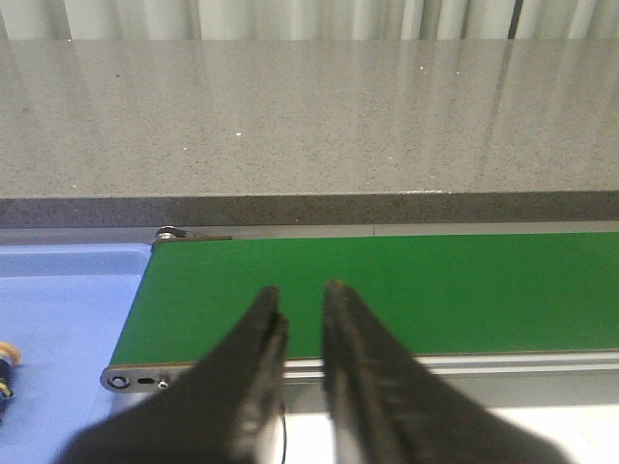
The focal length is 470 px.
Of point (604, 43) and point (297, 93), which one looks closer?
point (297, 93)

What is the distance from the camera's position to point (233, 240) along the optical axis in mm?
481

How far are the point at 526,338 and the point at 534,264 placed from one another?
0.323 feet

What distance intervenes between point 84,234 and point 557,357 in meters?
0.480

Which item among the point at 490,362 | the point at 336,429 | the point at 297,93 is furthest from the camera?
the point at 297,93

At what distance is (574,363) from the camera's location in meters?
0.373

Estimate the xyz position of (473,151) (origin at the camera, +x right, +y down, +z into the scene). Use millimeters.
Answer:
(204, -74, 595)

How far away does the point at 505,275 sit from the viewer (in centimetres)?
43.8

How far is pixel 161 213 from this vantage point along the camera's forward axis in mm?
518

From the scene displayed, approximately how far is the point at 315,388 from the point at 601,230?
1.222 ft

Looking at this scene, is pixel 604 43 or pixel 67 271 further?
pixel 604 43

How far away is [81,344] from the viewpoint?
1.494 ft

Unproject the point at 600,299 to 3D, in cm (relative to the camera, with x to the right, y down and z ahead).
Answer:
(24.9, 7.6, 41.1)

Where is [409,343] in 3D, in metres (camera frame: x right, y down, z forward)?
(0.078, 0.104, 0.372)

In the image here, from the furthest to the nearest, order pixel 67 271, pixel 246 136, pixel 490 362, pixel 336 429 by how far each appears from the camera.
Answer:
pixel 246 136 → pixel 67 271 → pixel 490 362 → pixel 336 429

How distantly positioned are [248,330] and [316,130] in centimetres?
57.3

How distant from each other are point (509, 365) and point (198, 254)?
0.289 metres

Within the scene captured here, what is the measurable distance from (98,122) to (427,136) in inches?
17.97

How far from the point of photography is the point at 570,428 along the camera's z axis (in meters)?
0.387

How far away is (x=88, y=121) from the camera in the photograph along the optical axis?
673 millimetres

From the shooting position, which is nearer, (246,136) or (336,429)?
(336,429)

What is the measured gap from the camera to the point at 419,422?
0.060 metres

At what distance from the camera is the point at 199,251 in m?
0.467
